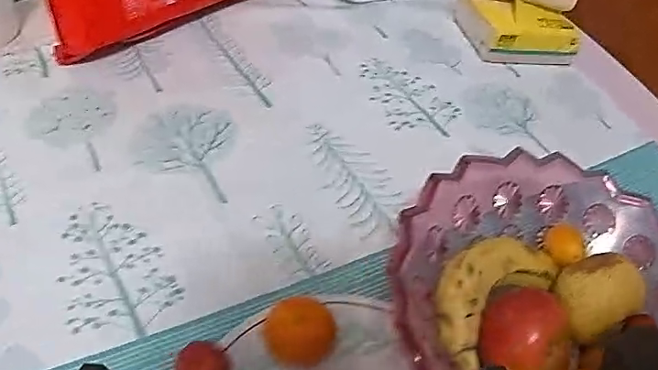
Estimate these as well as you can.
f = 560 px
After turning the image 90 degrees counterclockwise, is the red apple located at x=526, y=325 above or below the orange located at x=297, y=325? Above
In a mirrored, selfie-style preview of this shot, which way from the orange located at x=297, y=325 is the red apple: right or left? Left
